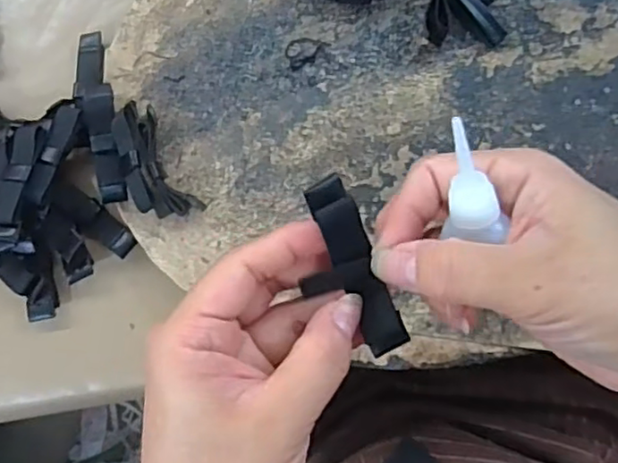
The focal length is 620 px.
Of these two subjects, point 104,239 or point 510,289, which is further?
point 104,239

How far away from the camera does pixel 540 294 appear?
20.5 centimetres

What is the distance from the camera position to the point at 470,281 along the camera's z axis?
0.21 metres

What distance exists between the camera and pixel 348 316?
0.776 feet

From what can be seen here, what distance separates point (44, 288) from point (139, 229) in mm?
69

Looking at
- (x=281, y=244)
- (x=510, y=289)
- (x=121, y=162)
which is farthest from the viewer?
(x=121, y=162)

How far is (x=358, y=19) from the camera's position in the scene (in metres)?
0.35

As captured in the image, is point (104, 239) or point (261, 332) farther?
point (104, 239)

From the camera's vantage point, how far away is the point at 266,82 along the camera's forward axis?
13.72 inches

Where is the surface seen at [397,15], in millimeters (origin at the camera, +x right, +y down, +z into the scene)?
(50, -124, 346)

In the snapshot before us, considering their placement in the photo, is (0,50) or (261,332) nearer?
(261,332)

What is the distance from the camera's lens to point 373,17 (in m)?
0.35

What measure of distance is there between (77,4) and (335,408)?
32.5 centimetres

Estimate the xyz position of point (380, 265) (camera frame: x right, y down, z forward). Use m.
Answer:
(0.025, 0.012, 0.230)

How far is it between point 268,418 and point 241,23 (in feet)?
0.76

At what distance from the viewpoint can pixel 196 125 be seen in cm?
35.0

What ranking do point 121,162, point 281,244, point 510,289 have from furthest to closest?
point 121,162
point 281,244
point 510,289

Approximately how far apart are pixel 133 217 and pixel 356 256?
0.16 m

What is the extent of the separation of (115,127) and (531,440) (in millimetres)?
336

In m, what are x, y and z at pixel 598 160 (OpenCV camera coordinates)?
(0.154, -0.040, 0.343)

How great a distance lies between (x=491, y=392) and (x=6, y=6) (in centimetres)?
41.0

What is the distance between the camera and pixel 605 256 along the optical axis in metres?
0.21

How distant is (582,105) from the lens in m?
0.34
